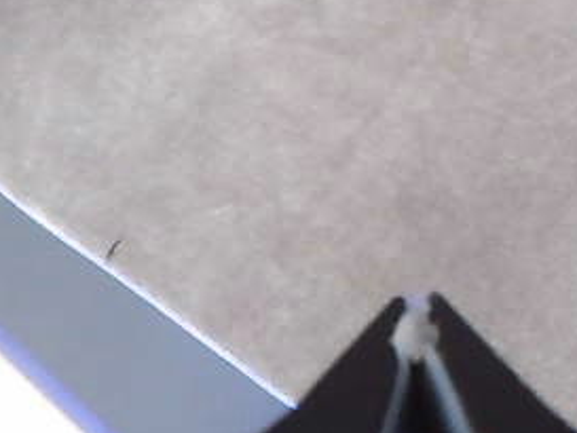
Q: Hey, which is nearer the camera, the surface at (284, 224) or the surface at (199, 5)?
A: The surface at (284, 224)
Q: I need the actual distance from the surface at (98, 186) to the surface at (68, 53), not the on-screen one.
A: 3.0 in
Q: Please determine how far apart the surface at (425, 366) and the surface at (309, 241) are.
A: 9.5 in
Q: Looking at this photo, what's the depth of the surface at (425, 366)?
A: 4.4 in
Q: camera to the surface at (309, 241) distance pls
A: 13.8 in
